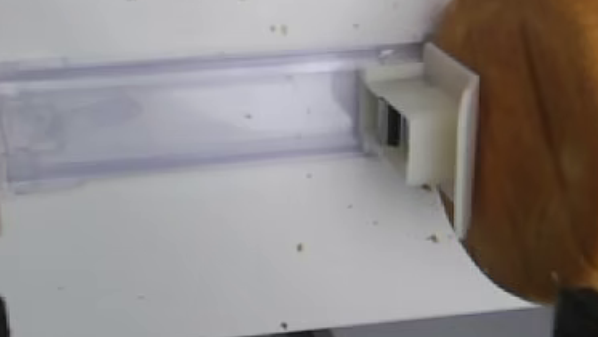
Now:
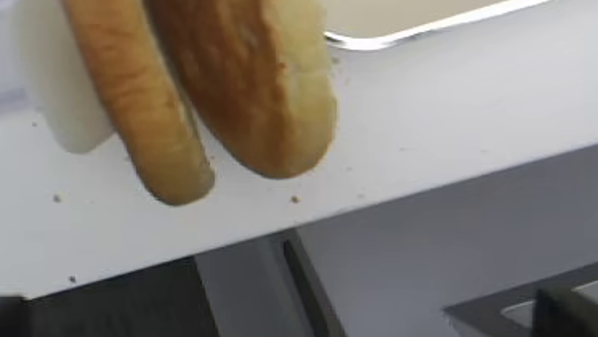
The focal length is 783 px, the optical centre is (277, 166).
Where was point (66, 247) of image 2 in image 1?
[291, 296]
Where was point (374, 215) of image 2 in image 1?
hidden
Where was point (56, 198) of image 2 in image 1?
[300, 248]
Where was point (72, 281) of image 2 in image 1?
[284, 328]
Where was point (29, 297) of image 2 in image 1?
[238, 336]
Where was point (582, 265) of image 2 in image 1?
out of view
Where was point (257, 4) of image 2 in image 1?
out of view
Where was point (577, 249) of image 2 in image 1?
out of view
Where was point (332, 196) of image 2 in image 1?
hidden
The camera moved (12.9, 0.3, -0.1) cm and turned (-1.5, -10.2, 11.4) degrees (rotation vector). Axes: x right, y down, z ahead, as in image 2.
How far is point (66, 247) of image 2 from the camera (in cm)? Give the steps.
Match in image 1: (291, 296)
Lens distortion: small
With the camera's turn undone = (291, 296) rotated by (1.5, 10.2, -11.4) degrees = (455, 258)
Shift in x = 455 - 66 = 389 px
Pixels from centre = 455 - 277 = 178 px
Depth = (focal length * move right - pixels from centre * move ahead) / shift = (783 * 12.9 - 178 * (-0.1)) / 389 = (10100.7 - (-17.8)) / 389 = 10118.5 / 389 = 26.0 cm
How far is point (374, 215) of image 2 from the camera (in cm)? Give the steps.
Match in image 1: hidden, so can't triangulate
Depth by eye: about 58.8 cm
